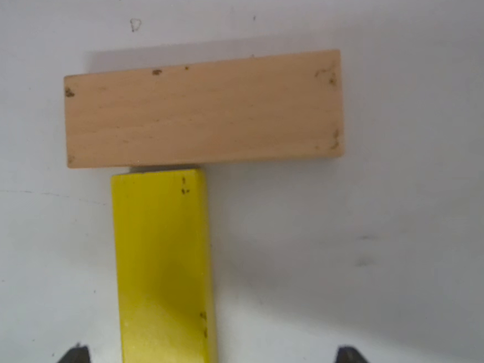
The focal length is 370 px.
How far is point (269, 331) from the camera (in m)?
0.127
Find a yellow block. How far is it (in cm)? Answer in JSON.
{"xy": [164, 315], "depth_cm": 12.0}
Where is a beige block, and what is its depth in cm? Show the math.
Location: (202, 110)
Endpoints: (65, 119), (343, 103)
Span in pixels = sqrt((343 - 65)**2 + (119 - 103)**2) = 278 px
Actual span ~ 8.8 cm
Depth = focal length * actual span / span in pixels = 370 * 8.8 / 278 = 11.7 cm
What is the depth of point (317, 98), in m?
0.109
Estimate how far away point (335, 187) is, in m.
0.122
